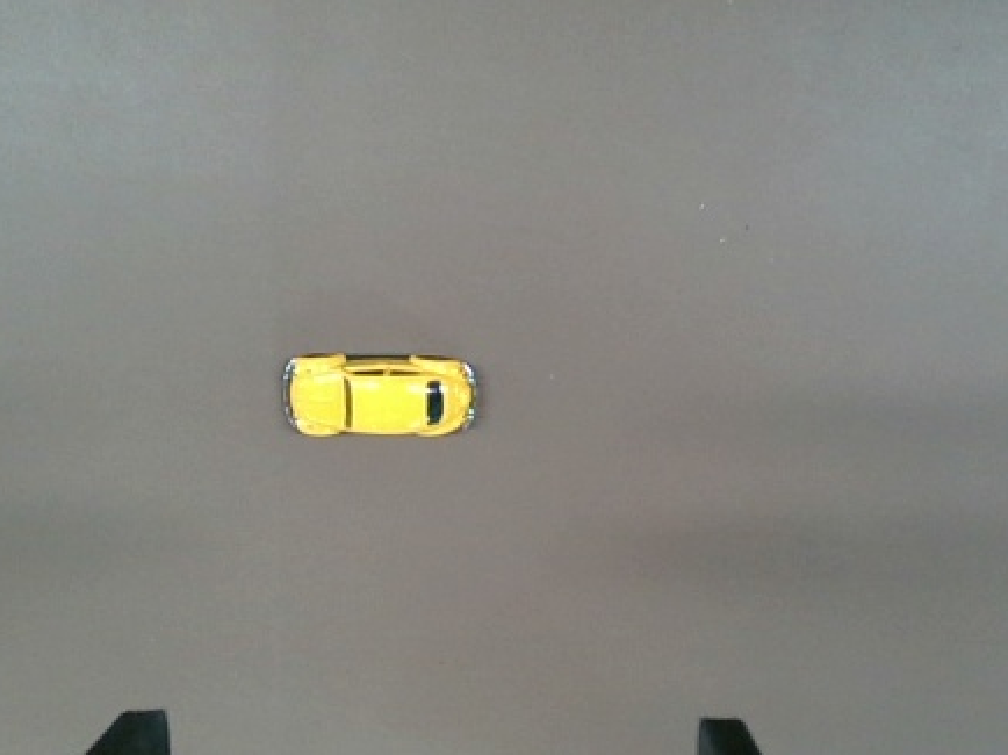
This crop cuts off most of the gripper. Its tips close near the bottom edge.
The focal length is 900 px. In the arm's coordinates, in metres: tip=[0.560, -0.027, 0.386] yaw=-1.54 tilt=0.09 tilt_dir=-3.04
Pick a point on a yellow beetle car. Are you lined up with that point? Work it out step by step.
Yellow beetle car: pixel (337, 393)
Where the gripper would land: (471, 384)
Error right in the image ~ -0.075 m
Error up in the image ~ -0.002 m
Image right, in the arm's axes = (cos(yaw), sin(yaw)) = (cos(-1.54), sin(-1.54)) = (0.031, -1.000)
Image up, in the arm's axes = (-sin(yaw), cos(yaw)) = (1.000, 0.031)
Move = error right * image right + error up * image up = -0.075 * (0.031, -1.000) + (-0.002) * (1.000, 0.031) = (-0.004, 0.075) m
New position = tip + move = (0.560, -0.027) + (-0.004, 0.075) = (0.556, 0.048) m
Distance to move = sqrt((-0.004)**2 + 0.075**2) = 0.075 m
Lined up (within 0.02 m)? 0.075 >= 0.02, so no
